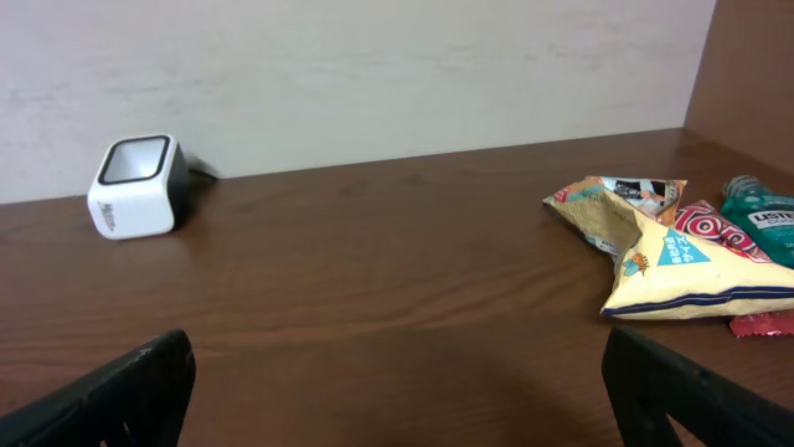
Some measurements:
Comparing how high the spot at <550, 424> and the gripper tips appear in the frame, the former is lower.
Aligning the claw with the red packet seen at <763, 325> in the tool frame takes 264 mm right and 115 mm down.
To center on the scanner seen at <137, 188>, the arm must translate left.
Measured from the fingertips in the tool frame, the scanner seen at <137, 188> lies 275 mm left, 73 mm down and 328 mm forward.
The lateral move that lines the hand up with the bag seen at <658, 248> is 185 mm right.
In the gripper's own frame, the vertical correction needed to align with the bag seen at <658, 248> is 63 mm down.
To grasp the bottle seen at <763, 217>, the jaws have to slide right.
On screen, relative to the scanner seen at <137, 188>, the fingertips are lower.
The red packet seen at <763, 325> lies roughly 330 mm from the fingertips.
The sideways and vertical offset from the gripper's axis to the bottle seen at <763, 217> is 336 mm right and 76 mm down.
